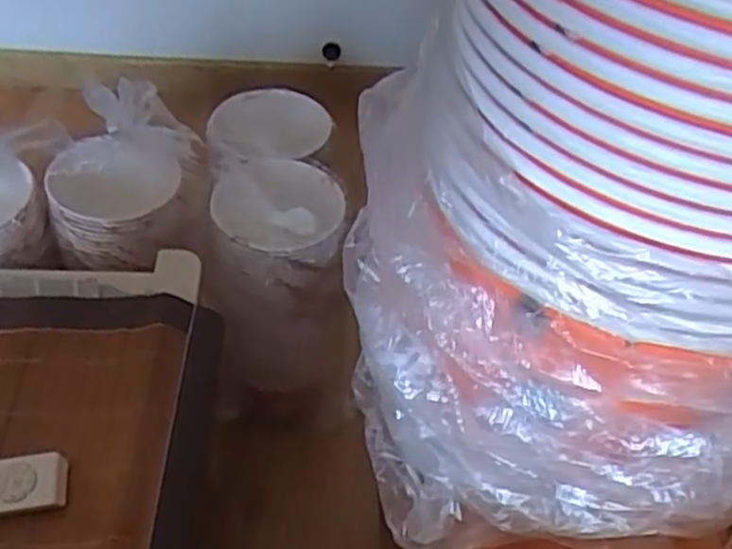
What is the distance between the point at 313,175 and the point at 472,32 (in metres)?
0.74

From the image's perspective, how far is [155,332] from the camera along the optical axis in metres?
0.76

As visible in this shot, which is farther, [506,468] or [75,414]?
[75,414]

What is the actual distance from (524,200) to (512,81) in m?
0.04

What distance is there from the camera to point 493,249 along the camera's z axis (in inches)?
9.40

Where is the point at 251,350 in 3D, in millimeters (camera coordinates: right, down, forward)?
(-151, 100, 986)

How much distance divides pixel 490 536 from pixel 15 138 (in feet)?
2.93

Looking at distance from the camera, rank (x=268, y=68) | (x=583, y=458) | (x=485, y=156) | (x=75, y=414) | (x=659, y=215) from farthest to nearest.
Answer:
(x=268, y=68) → (x=75, y=414) → (x=583, y=458) → (x=485, y=156) → (x=659, y=215)

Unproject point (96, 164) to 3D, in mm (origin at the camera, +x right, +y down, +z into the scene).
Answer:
(-343, -141, 955)

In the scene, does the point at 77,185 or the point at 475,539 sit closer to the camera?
the point at 475,539

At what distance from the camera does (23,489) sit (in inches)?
25.77

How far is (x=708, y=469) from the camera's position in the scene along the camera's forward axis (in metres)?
0.25

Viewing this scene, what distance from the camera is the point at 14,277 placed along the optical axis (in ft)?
2.79

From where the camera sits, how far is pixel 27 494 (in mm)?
653

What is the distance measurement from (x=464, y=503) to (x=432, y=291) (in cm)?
9.4

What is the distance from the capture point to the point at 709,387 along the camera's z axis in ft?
0.77

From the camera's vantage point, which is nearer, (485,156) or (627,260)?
(627,260)

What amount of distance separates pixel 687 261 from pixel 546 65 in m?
0.07

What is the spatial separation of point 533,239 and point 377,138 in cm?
10.5

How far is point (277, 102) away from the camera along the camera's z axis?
3.511 feet

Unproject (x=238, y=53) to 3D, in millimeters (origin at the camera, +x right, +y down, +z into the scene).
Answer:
(-263, -457, 1549)

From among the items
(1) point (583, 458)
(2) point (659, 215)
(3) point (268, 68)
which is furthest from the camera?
(3) point (268, 68)

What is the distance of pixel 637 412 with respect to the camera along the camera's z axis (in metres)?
0.25
